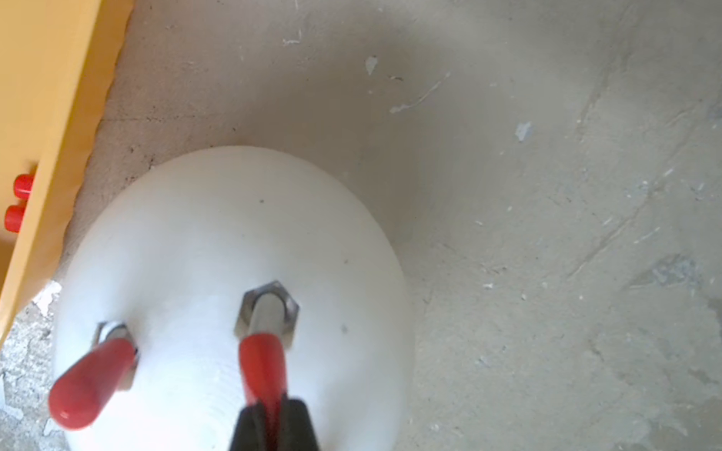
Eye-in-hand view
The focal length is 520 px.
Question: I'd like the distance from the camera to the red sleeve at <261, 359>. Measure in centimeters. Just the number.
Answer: 10.3

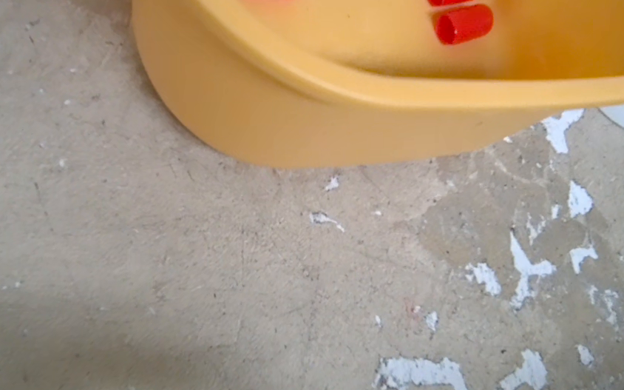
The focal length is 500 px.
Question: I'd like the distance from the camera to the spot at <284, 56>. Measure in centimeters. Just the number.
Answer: 9.0

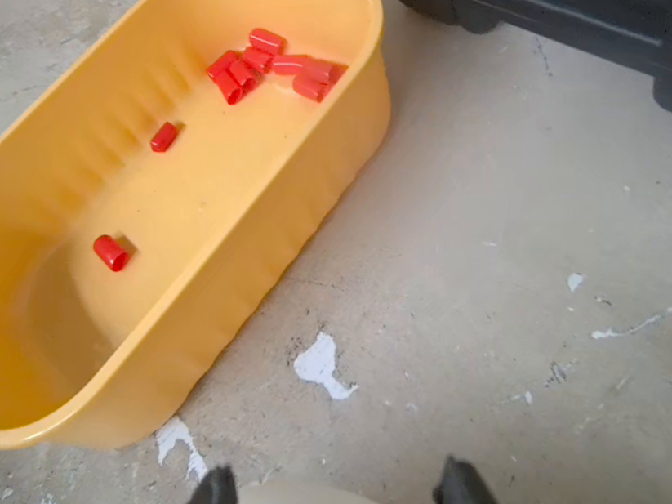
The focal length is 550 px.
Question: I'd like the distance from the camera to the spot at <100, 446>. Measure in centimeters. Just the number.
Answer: 23.3

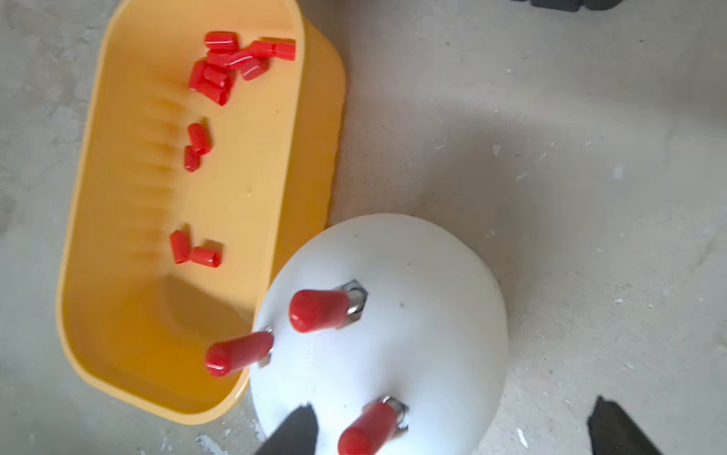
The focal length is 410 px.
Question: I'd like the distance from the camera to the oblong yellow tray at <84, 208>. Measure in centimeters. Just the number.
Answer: 32.1

